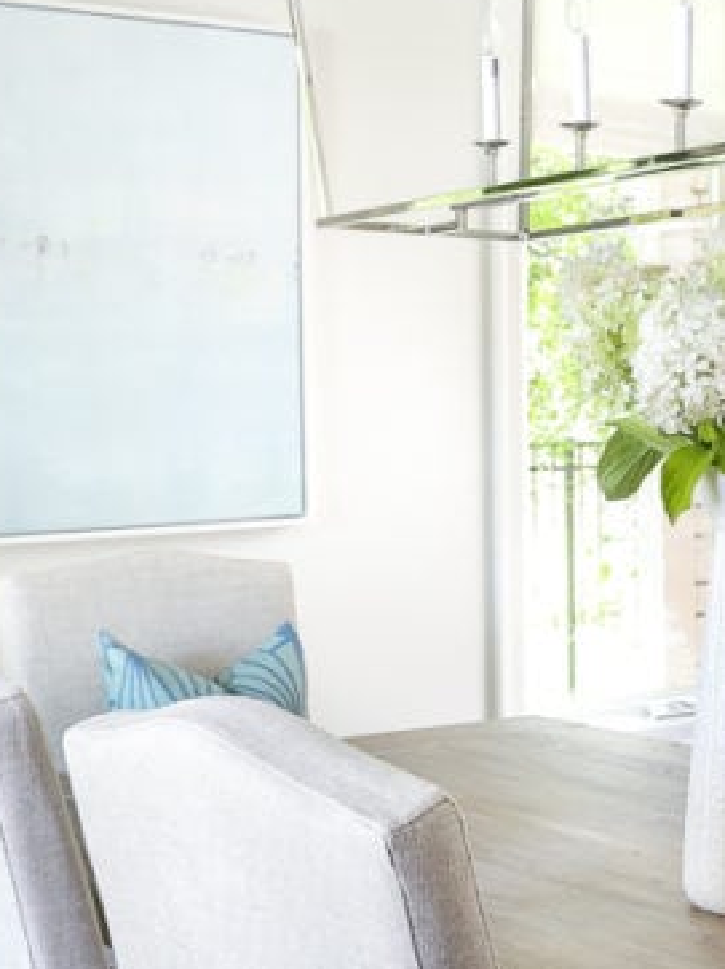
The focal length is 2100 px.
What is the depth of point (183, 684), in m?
3.24
